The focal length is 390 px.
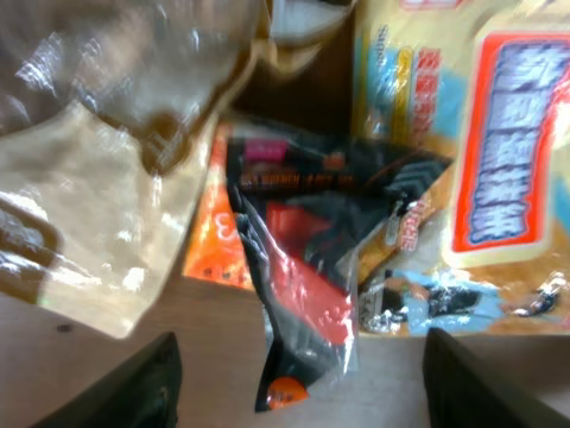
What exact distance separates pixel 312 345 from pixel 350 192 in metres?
0.071

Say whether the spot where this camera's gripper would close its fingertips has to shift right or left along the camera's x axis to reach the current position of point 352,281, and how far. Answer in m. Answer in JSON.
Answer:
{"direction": "right", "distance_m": 0.022}

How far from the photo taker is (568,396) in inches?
9.92

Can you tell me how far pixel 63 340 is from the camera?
0.225 metres

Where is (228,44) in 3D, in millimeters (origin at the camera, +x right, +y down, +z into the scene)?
(-19, -57, 130)

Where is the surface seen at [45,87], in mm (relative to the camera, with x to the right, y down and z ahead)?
(-83, -44, 138)

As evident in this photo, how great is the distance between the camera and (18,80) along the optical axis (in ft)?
0.453

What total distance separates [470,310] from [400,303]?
0.033 m

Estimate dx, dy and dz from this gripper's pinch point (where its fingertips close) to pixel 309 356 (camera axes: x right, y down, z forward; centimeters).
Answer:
(0.7, 3.0, 7.7)

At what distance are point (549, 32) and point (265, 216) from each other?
118 millimetres

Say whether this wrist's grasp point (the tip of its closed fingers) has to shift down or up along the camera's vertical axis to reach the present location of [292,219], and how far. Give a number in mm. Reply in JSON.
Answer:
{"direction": "up", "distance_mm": 32}

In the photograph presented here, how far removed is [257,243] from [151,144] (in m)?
0.054

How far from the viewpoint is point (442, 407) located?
8.0 cm

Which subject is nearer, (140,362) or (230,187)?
(140,362)

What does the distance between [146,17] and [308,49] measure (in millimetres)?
53

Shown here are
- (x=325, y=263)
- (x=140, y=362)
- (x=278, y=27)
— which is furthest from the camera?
(x=325, y=263)

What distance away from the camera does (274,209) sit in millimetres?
148

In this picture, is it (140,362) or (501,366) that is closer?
(140,362)

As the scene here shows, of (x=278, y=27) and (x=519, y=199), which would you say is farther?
(x=519, y=199)

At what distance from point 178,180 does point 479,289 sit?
13.7cm

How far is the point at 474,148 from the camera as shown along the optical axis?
14.2 centimetres

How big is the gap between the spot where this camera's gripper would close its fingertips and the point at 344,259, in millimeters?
59

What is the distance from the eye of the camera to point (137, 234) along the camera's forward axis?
0.522ft

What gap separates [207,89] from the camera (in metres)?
0.136

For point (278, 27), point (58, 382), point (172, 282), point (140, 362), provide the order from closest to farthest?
1. point (140, 362)
2. point (278, 27)
3. point (172, 282)
4. point (58, 382)

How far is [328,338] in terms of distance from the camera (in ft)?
0.536

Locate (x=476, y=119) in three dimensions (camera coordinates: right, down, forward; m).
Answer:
(0.071, -0.035, 0.138)
